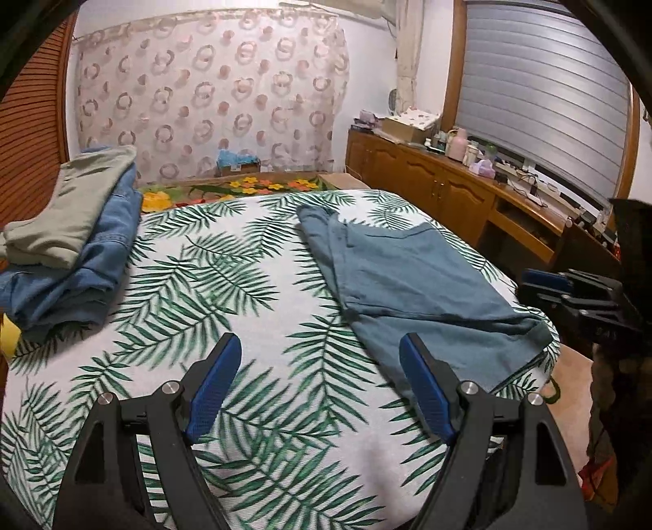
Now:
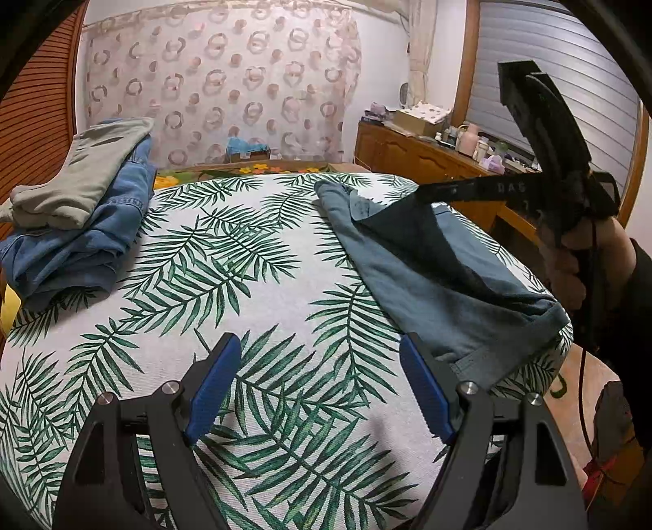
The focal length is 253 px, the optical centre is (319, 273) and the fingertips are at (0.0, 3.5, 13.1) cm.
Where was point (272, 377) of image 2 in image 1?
[251, 408]
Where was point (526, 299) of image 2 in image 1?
[509, 319]
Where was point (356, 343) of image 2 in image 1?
[330, 375]
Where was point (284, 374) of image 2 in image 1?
[261, 405]
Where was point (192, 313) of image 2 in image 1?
[178, 348]
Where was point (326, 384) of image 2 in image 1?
[300, 415]
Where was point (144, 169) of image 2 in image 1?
[128, 202]
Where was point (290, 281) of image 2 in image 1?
[269, 314]
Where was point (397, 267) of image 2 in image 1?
[377, 291]
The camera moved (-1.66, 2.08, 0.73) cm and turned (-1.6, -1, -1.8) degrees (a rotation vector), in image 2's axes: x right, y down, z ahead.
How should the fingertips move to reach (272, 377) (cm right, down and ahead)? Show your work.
Match in image 1: (251, 408)
Lens distortion: too large to triangulate
Estimated depth ≈ 13.9 cm
Right of the camera ≈ -2.8 cm
Down from the camera ≈ 6.1 cm
Offset = (right, down, depth) − fingertips = (-2.8, 6.1, 13.9) − (0.0, 3.5, 13.1) = (-2.8, 2.6, 0.8) cm
Between the fingers? no
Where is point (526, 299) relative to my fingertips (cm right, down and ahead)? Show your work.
Match in image 1: (509, 319)
Lens distortion: too large to triangulate
Estimated depth ≈ 19.1 cm
Right of the camera ≈ 21.0 cm
Down from the camera ≈ 2.6 cm
Offset = (right, down, depth) − fingertips = (21.0, 2.6, 19.1) − (0.0, 3.5, 13.1) = (21.0, -0.9, 6.0) cm
Between the fingers? no
